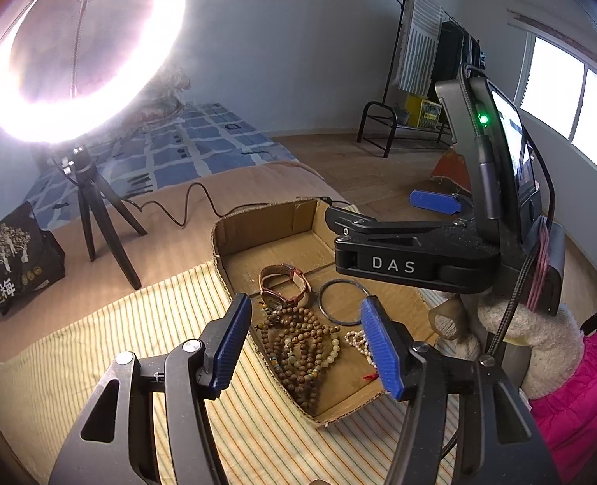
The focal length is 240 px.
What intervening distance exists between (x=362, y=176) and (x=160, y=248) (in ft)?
3.991

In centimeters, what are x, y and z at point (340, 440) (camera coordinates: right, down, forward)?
(4.0, 19.5, 17.4)

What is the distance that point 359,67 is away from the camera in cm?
155.9

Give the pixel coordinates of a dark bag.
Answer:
(19, 257)

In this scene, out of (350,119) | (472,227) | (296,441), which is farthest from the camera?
(350,119)

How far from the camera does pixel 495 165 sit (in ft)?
0.237

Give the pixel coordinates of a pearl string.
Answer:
(358, 341)

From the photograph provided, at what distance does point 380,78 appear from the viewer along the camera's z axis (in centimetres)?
171.1

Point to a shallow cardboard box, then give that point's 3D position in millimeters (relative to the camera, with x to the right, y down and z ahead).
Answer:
(264, 222), at (-47, -28, 336)

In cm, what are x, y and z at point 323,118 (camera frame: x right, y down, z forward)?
(20.5, -101.4, 178.0)

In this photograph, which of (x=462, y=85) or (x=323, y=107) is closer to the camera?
(x=462, y=85)

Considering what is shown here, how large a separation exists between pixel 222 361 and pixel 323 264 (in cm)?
26.7

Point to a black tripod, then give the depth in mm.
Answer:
(101, 222), 230 mm

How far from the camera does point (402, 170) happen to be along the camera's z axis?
1.500 m

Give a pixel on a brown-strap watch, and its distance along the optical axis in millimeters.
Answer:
(284, 287), 302 millimeters

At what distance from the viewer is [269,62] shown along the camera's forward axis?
1.266 metres

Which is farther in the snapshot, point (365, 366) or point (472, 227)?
point (365, 366)

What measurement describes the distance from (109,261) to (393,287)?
42.4 cm

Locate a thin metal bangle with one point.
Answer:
(342,302)

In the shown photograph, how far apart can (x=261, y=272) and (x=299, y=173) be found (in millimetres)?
342

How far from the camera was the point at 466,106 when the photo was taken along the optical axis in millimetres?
74

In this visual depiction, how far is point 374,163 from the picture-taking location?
59.74 inches

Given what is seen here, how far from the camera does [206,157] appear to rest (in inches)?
24.22
